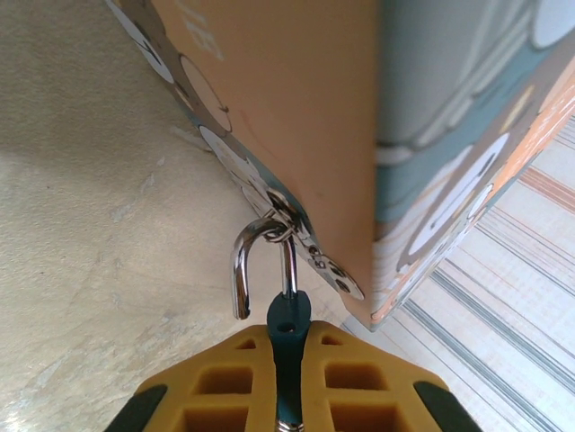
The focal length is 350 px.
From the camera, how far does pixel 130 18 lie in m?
0.068

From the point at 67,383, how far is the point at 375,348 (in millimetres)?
139

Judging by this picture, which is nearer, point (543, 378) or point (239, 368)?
point (239, 368)

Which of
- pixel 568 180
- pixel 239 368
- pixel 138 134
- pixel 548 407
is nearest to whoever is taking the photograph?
pixel 239 368

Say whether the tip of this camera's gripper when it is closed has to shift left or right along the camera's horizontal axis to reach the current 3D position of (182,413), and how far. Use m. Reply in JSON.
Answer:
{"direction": "left", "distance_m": 0.018}

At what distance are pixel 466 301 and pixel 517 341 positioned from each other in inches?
3.57

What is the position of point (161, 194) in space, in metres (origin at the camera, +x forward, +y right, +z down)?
(0.116, -0.041, -0.007)

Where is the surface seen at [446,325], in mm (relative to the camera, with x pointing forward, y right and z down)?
(590, 274, 184)

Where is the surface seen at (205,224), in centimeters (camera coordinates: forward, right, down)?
(14.5, -3.3, 0.4)

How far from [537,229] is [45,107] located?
2.225 feet

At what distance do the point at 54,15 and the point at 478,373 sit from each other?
673 mm

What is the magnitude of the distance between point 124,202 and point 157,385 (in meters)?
0.062

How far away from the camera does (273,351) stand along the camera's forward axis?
78 millimetres

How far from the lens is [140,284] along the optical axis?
0.139 m

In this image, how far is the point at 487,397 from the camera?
21.60 inches

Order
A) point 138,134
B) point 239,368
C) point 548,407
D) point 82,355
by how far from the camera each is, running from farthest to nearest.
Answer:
point 548,407, point 82,355, point 138,134, point 239,368

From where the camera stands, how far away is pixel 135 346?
0.167 m

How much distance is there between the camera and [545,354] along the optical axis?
53.0 centimetres

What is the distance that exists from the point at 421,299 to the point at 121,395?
0.539m

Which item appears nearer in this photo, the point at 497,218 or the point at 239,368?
the point at 239,368

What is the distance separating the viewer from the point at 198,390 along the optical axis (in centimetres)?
6.4

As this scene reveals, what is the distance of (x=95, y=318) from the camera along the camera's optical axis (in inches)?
5.25

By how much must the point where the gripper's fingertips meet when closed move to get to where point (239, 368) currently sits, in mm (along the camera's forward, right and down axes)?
(-22, -11, -4)

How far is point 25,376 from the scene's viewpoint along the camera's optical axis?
0.415 ft

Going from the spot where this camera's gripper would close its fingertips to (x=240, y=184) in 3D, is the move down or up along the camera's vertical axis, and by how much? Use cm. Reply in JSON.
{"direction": "up", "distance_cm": 4.6}

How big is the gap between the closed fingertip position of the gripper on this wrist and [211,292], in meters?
0.103

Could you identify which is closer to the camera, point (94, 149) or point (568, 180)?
point (94, 149)
